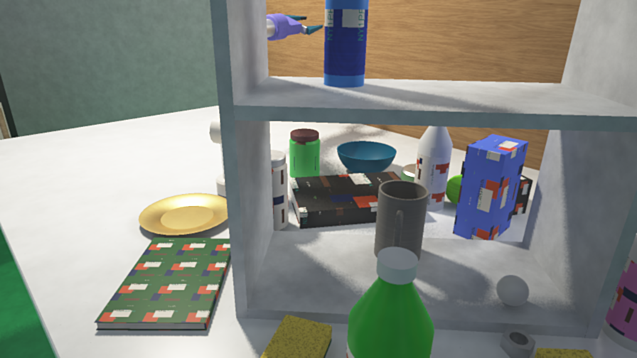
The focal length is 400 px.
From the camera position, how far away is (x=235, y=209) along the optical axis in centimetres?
46.5

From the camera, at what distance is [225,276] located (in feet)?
1.997

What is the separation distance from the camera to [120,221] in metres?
0.762

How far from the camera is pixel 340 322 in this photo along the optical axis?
51.9cm

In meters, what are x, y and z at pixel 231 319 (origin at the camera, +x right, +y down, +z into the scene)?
(-0.114, 0.184, 0.524)

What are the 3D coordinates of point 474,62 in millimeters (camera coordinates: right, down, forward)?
(423, -317, 1090)

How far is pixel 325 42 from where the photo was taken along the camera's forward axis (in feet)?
1.695

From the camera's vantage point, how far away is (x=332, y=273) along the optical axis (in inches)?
23.39

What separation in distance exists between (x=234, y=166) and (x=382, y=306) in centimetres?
22.9

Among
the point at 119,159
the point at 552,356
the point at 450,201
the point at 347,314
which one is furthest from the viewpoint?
the point at 119,159

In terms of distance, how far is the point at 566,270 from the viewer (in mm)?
547

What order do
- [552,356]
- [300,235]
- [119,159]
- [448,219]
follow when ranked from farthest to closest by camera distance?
[119,159] > [448,219] > [300,235] > [552,356]

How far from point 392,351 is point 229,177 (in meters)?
0.254

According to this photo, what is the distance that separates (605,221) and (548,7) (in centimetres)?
67.1

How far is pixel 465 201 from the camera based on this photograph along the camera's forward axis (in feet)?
2.300

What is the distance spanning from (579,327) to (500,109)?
30.2 cm

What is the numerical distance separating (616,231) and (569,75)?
23.1 cm

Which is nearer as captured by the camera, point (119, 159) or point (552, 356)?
point (552, 356)

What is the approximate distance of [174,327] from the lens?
505mm

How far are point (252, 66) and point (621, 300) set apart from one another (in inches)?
20.92

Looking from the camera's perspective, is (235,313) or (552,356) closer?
(552,356)

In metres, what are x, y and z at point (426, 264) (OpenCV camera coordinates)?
(0.166, 0.132, 0.618)
